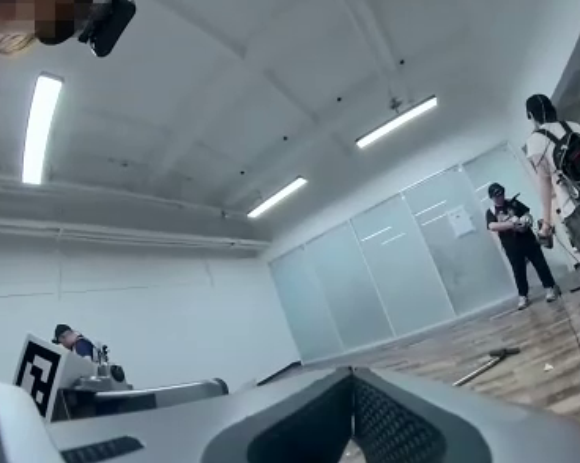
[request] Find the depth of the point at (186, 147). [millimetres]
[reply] 3675 mm
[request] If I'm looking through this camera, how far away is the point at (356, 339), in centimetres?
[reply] 414.3 cm
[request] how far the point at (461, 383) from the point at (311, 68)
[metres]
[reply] 3.902 m
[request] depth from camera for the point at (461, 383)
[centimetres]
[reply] 131.7 cm
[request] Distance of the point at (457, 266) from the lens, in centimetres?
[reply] 319.1 cm
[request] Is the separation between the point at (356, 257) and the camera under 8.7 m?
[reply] yes
